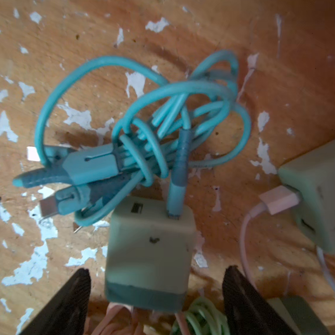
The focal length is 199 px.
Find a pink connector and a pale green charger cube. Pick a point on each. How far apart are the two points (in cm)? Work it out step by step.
Pink connector: pixel (279, 201), depth ≈ 9.5 cm
Pale green charger cube: pixel (149, 250), depth ≈ 9.1 cm
Gap in the image plane ≈ 6.5 cm
Depth gap = 9.5 - 9.1 = 0.4 cm
Total distance = sqrt(gap in the image plane^2 + depth gap^2) = sqrt(6.5^2 + 0.4^2) = 6.5 cm
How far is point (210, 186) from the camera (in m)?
0.114
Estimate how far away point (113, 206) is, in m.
0.087
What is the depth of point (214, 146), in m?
0.111
